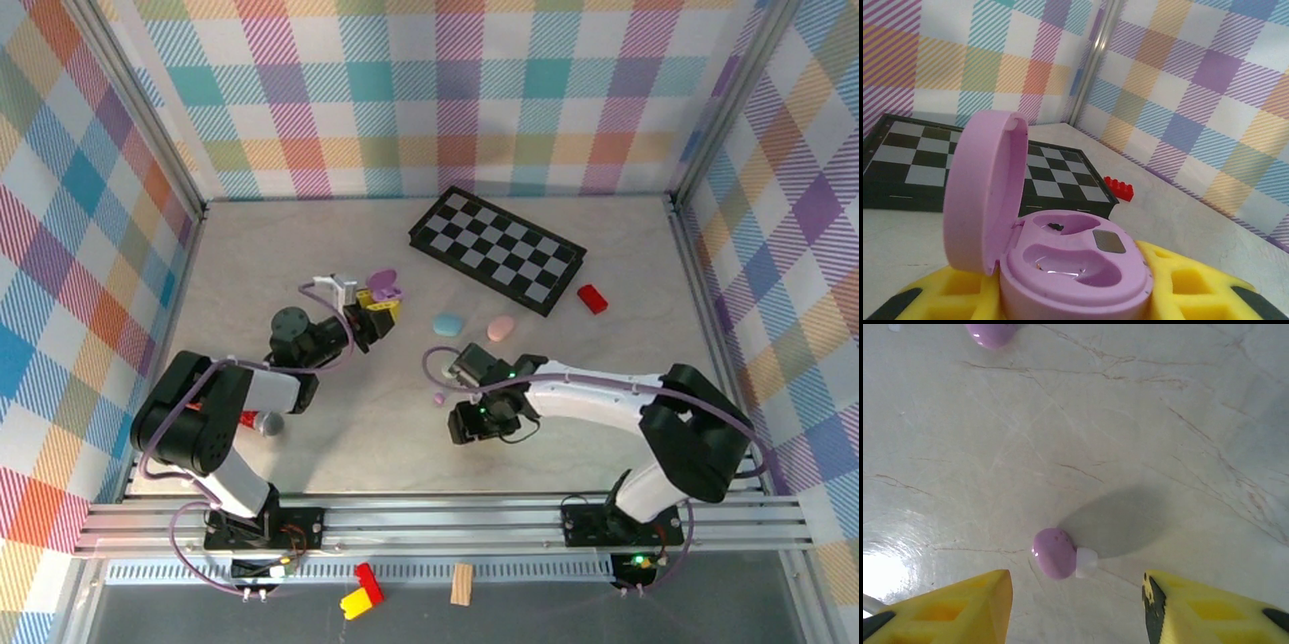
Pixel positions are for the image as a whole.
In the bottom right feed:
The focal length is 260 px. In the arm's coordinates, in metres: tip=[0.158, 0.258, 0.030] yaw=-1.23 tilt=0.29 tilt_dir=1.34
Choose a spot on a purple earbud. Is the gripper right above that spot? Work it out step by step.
Purple earbud: at (1055, 554)
Going straight down, the gripper lands at: (1088, 555)
Offset right in the image ≈ -0.011 m
Offset up in the image ≈ 0.005 m
Image right, in the arm's axes = (cos(yaw), sin(yaw)) = (cos(-1.23), sin(-1.23)) = (0.334, -0.942)
Image up, in the arm's axes = (-sin(yaw), cos(yaw)) = (0.942, 0.334)
Move = offset right × image right + offset up × image up = -0.011 × (0.334, -0.942) + 0.005 × (0.942, 0.334) = (0.001, 0.012) m
Target = tip + move = (0.158, 0.258) + (0.001, 0.012) = (0.159, 0.270) m
Length of the move = √(0.001² + 0.012²) = 0.012 m
Lined up (within 0.02 m)? 0.012 < 0.02, so yes
